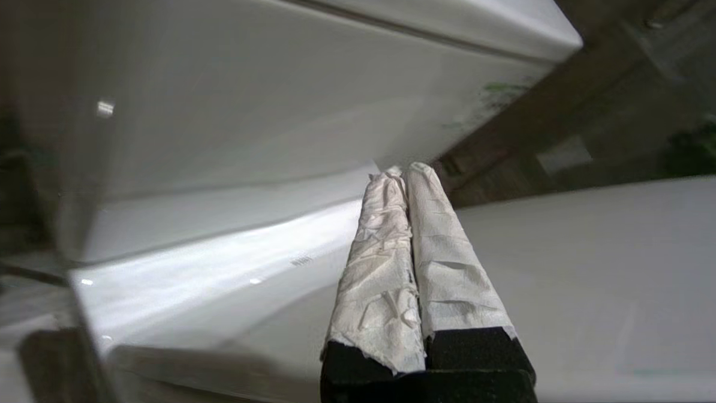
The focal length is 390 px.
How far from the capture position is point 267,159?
0.916 feet

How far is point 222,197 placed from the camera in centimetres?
29.6

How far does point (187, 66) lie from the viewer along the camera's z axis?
0.175m

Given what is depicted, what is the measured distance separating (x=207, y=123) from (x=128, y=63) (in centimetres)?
5.4

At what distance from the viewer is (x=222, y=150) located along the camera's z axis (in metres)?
0.241

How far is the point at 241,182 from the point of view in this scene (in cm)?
28.8

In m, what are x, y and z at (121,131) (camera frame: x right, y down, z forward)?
(-0.116, -0.034, 0.192)

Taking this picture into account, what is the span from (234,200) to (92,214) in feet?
0.309

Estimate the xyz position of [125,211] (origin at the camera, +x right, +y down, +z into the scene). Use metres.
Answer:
(-0.151, 0.007, 0.257)

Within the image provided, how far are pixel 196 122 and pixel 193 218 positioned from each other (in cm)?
11.9

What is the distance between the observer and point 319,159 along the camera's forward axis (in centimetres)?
32.5

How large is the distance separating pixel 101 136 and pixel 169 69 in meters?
0.056

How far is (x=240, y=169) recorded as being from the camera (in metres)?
0.272

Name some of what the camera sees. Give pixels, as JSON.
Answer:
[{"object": "toilet", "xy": [250, 130]}]

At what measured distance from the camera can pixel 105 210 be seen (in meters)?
0.245
